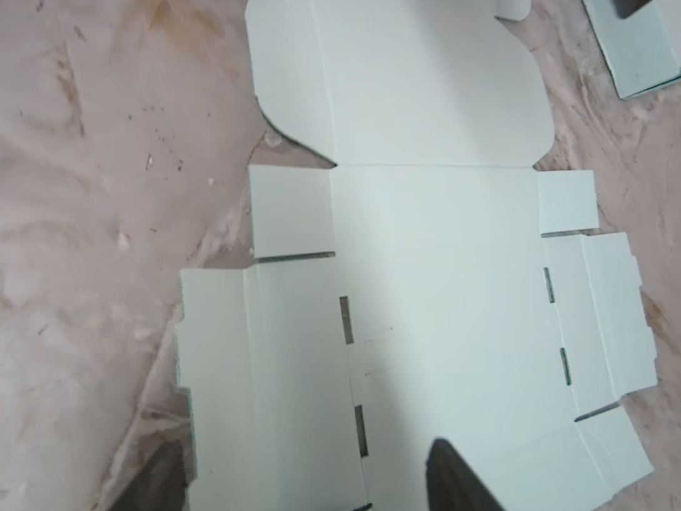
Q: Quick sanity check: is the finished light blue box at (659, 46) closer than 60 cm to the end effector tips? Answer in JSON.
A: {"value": true}
